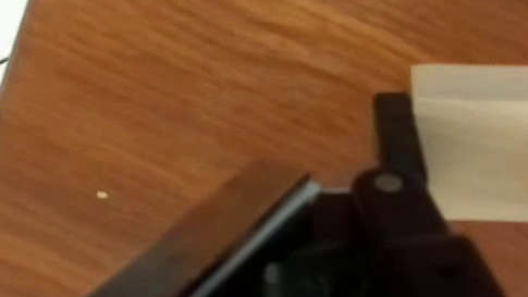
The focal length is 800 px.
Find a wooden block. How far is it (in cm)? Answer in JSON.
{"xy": [490, 108], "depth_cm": 15.5}
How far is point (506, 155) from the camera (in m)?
0.16
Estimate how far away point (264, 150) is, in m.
0.20
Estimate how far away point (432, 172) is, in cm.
16.1
